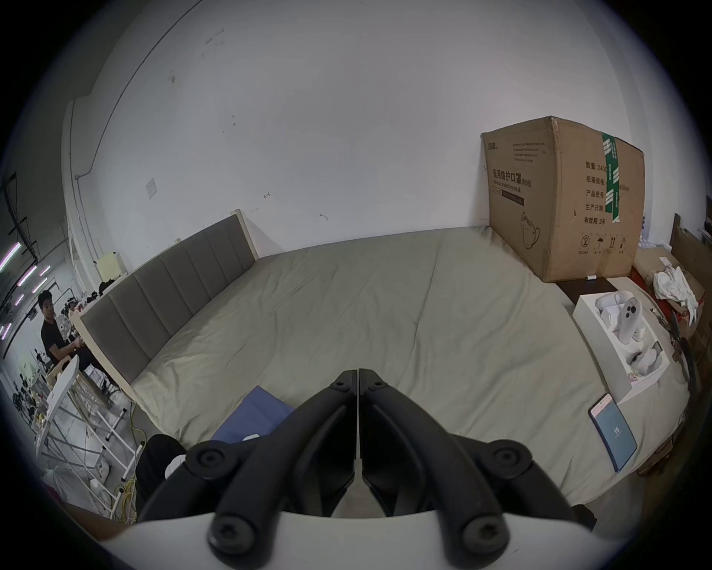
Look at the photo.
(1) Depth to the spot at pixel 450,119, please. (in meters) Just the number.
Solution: 0.752
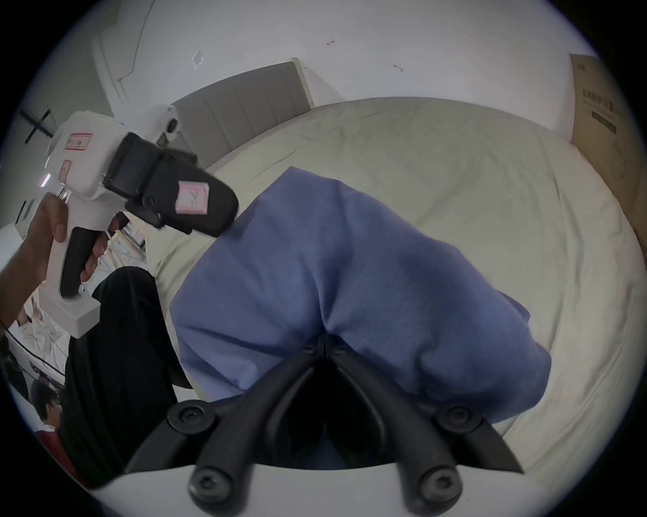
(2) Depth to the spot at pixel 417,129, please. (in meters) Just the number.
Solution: 0.284
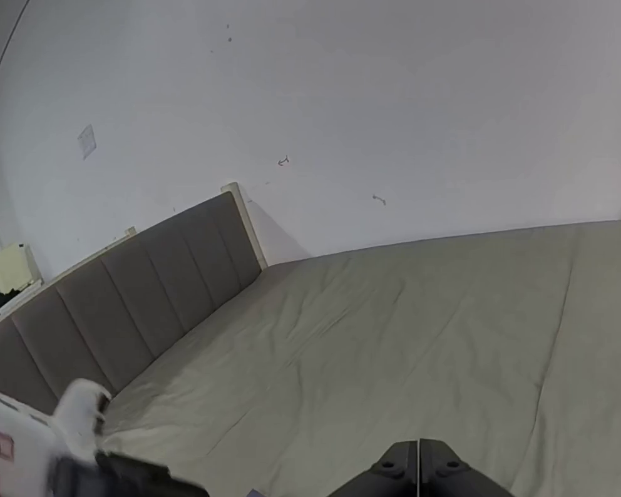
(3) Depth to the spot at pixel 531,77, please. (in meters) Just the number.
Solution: 0.828
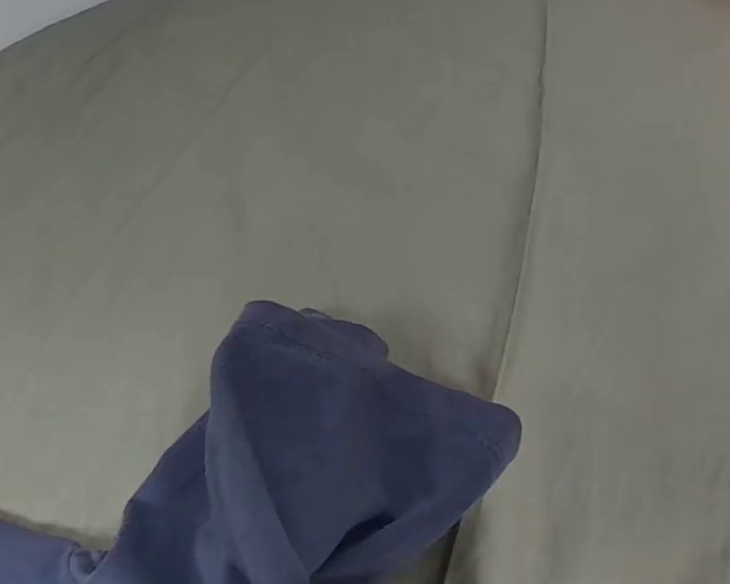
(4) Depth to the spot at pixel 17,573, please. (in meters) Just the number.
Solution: 0.146
